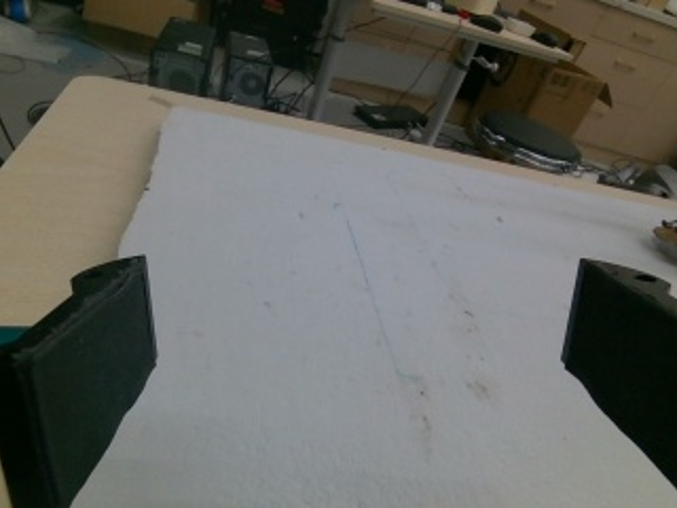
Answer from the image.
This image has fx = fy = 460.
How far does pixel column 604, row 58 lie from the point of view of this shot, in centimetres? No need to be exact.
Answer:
245 cm
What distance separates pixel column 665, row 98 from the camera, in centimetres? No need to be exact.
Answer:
262 cm
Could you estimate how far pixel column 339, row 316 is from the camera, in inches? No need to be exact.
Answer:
9 in
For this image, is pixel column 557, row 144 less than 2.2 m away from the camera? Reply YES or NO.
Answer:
YES
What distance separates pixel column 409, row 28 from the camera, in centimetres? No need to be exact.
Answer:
234 cm
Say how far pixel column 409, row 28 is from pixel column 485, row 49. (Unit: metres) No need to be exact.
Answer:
0.49 m
